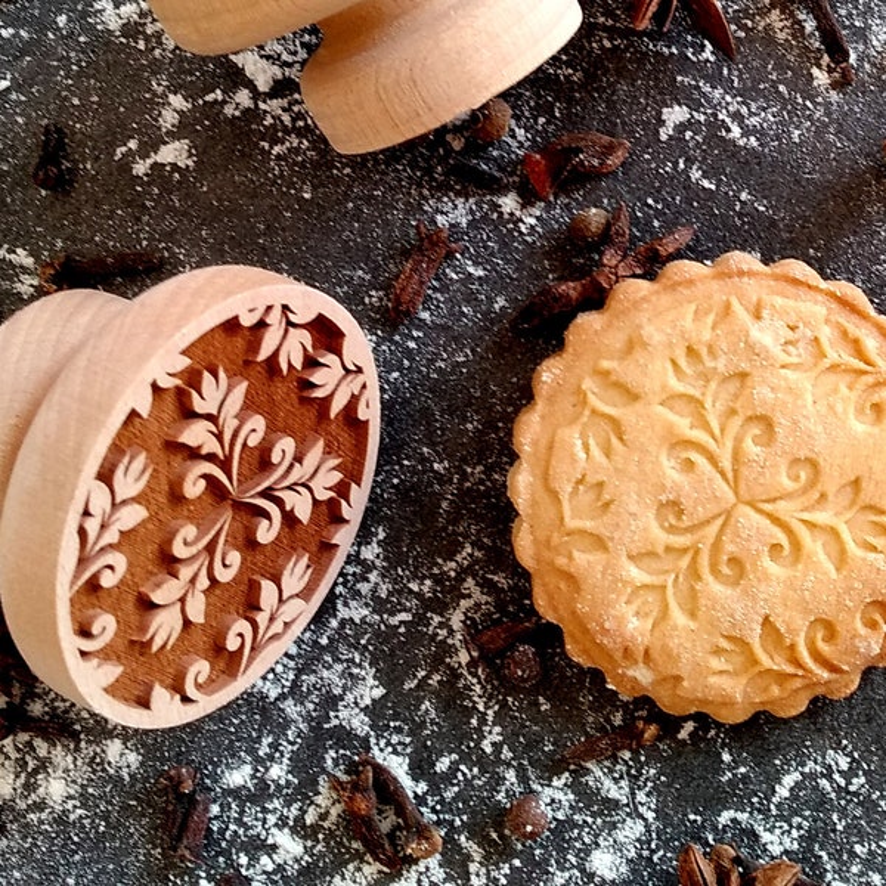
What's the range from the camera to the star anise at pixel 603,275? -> 25.4 cm.
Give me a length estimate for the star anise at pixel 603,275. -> 3.0 cm.
